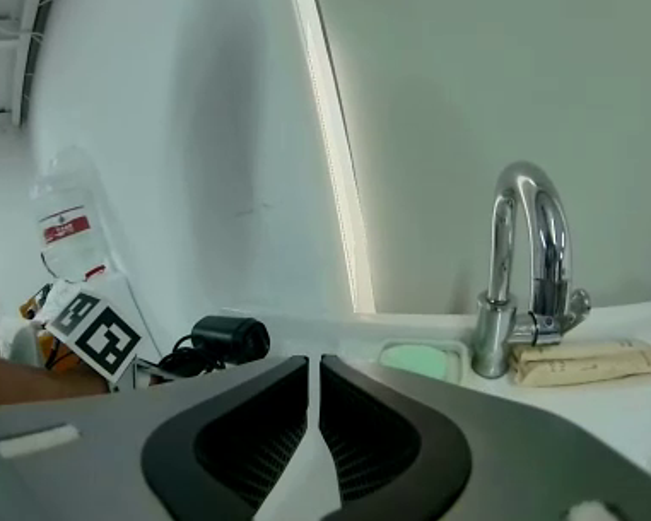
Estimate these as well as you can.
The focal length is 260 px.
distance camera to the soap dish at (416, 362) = 12.4 inches
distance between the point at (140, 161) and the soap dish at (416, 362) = 30.3 inches
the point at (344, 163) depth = 18.4 inches
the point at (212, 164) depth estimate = 17.6 inches
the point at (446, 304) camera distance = 19.1 inches
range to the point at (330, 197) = 17.7 inches
